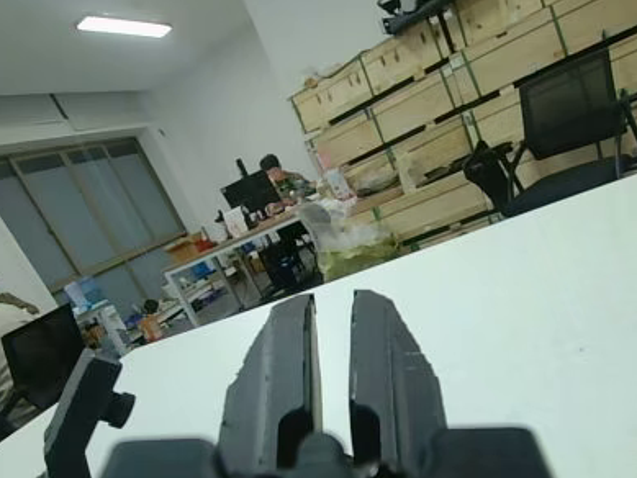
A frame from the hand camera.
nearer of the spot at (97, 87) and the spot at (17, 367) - The spot at (17, 367).
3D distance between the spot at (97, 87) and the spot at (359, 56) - 2.77 m.
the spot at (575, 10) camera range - 2.22 m.
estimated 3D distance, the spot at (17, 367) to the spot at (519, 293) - 2.03 m.
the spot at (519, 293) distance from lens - 0.41 m.
